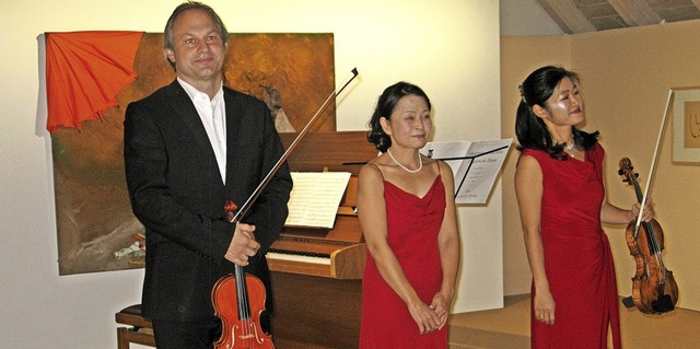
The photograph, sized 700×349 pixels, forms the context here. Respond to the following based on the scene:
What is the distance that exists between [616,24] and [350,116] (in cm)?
232

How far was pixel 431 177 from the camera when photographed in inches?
133

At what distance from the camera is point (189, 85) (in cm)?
269

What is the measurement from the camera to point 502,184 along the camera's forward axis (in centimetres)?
753

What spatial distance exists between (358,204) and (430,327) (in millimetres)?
456

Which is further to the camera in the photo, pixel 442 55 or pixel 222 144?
pixel 442 55

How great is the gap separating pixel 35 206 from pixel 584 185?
2.99 m

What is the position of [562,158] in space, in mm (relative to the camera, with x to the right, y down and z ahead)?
(713, -55, 3504)

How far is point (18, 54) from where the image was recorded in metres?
5.23

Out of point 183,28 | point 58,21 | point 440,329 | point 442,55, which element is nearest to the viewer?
point 183,28

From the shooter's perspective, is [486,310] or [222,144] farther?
[486,310]

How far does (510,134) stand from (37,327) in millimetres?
3652

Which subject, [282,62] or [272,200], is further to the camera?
[282,62]

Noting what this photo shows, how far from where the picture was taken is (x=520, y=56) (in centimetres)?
755

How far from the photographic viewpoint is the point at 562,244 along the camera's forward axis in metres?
3.50

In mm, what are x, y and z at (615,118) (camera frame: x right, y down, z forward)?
(1887, -397, 7438)

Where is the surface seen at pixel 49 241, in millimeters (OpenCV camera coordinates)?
(-1540, 342, 5363)

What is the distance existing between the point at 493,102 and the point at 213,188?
450 centimetres

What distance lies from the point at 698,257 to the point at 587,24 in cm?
190

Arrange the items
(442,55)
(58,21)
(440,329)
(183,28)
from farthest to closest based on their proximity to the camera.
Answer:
(442,55) → (58,21) → (440,329) → (183,28)

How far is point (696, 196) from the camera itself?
22.3 ft

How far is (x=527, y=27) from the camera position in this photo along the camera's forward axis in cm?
768

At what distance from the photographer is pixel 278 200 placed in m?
2.74
